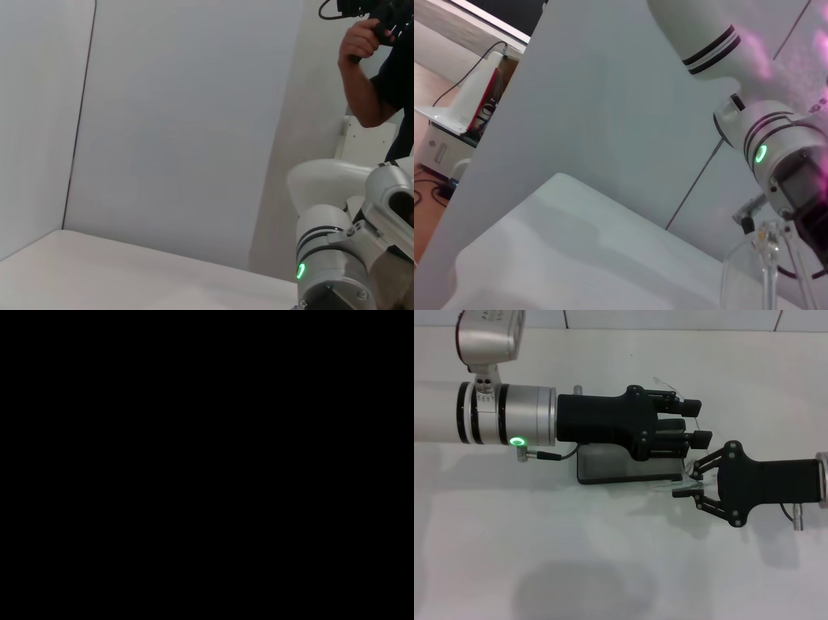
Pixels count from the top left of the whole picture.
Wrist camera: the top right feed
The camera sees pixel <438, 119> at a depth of one hundred ninety-two centimetres.
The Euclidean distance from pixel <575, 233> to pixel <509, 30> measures four hundred forty-three centimetres.
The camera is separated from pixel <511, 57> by one hundred eighty-seven centimetres.
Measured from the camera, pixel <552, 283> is forty-one centimetres away.
